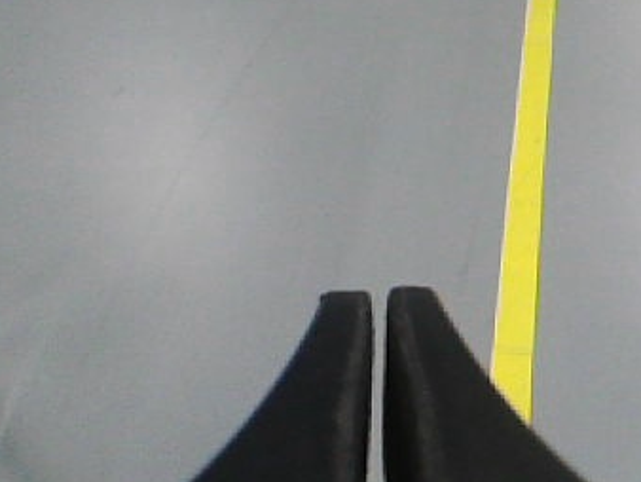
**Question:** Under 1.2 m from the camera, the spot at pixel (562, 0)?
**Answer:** Nope.

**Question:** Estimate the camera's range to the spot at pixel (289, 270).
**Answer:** 1.41 m.

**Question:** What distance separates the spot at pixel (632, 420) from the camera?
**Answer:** 1.19 m.

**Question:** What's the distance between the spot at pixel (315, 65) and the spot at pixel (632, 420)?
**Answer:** 0.86 m.

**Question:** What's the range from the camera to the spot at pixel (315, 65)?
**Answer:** 1.72 m.

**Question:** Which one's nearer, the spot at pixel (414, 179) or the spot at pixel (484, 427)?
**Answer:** The spot at pixel (484, 427).

